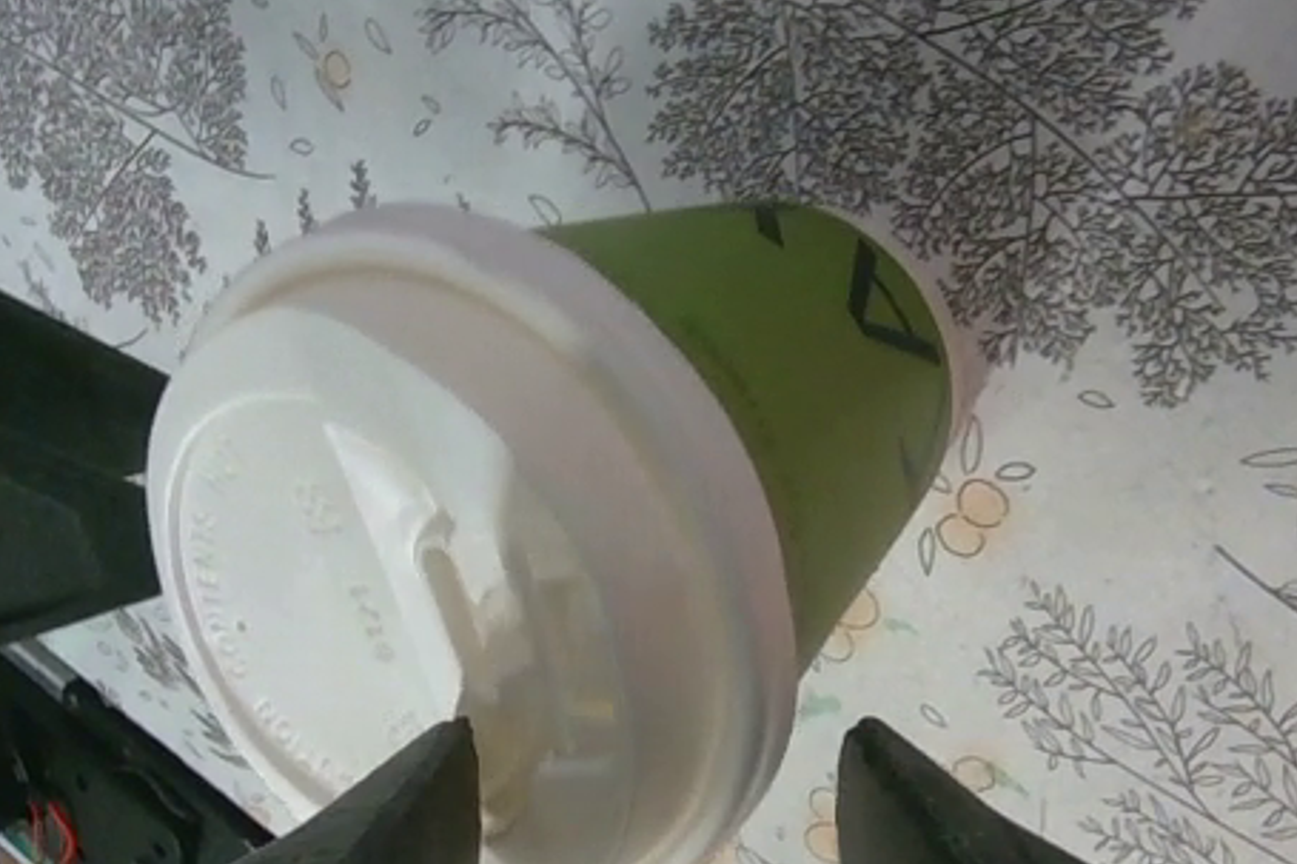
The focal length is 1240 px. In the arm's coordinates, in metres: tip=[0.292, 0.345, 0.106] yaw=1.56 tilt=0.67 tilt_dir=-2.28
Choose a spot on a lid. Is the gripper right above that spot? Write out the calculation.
Lid: pixel (463, 514)
Going straight down, the gripper lands at: (657, 738)
Gap right in the picture: about -0.011 m
Gap up in the picture: about 0.034 m
Picture right, in the arm's axes = (cos(yaw), sin(yaw)) = (cos(1.56), sin(1.56)) = (0.011, 1.000)
Picture up, in the arm's axes = (-sin(yaw), cos(yaw)) = (-1.000, 0.011)
Move = gap right * picture right + gap up * picture up = -0.011 * (0.011, 1.000) + 0.034 * (-1.000, 0.011) = (-0.034, -0.011) m
New position = tip + move = (0.292, 0.345) + (-0.034, -0.011) = (0.258, 0.334) m
Distance to move = sqrt((-0.034)^2 + (-0.011)^2) = 0.036 m
Lined up (within 0.02 m)? 0.036 >= 0.02, so no
